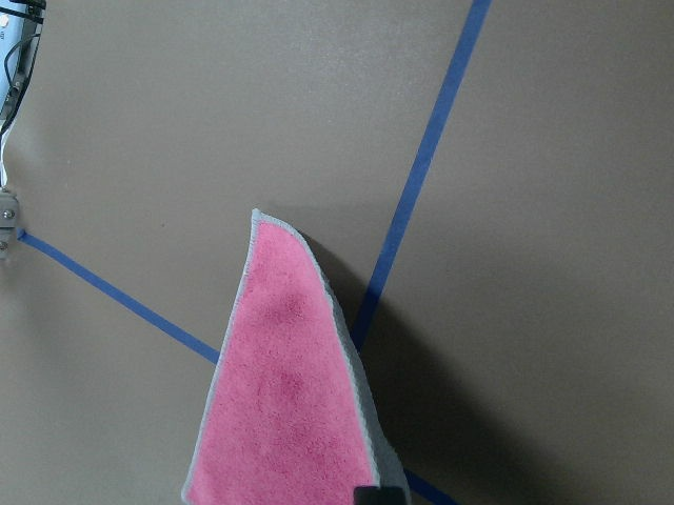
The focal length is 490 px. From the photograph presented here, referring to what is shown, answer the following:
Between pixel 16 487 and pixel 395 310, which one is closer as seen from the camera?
pixel 395 310

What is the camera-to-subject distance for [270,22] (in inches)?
13.42

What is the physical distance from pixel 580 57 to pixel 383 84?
0.361ft

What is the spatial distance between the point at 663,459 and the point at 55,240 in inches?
19.25

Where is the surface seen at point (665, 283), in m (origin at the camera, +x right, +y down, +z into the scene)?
(0.160, 0.016, 0.237)

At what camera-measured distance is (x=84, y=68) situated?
0.432m

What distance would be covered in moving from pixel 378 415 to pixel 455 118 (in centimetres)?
18.6

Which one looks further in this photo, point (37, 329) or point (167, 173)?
point (37, 329)

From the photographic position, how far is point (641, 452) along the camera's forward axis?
242 millimetres

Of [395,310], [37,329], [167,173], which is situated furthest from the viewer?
[37,329]

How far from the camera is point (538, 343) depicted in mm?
263

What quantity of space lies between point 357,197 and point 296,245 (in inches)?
2.11

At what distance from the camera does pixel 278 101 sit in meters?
0.339

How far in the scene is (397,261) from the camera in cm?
29.9

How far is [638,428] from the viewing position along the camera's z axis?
24.2cm

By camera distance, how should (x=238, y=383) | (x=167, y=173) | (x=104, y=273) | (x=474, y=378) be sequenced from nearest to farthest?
(x=474, y=378) → (x=238, y=383) → (x=167, y=173) → (x=104, y=273)

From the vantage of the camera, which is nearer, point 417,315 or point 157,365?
point 417,315

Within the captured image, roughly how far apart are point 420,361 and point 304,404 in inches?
3.38

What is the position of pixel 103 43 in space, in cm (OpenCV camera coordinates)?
(-20.2, -18.0, 42.0)

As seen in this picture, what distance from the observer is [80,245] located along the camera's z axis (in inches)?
17.19

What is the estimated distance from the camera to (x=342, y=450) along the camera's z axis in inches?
12.18

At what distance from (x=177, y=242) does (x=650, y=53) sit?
0.329m

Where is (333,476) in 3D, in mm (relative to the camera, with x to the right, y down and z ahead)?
(-3, 145, 313)
